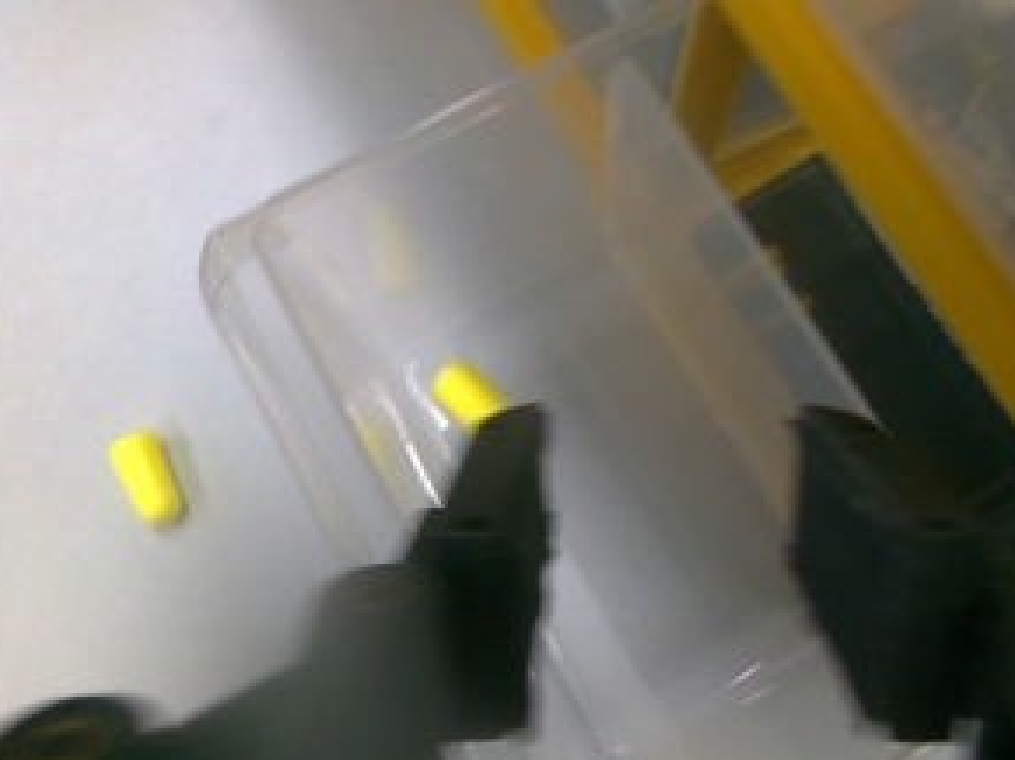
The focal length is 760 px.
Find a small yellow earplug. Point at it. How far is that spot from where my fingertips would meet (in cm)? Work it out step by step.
Where the fingertips would meet: at (664, 463), depth ≈ 11.2 cm
Small yellow earplug: at (138, 457), depth ≈ 20.2 cm
Ahead = object depth − fingertip depth = 20.2 − 11.2 = 9.0 cm
Right of the fingertips ≈ -13.3 cm
Down from the fingertips ≈ 0.4 cm
Total distance = √(ahead² + right² + down²) = √(9.0² + (-13.3)² + 0.4²) = 16.1 cm
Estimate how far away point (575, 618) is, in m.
0.204
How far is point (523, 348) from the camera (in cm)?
22.0
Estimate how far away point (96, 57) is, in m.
0.236
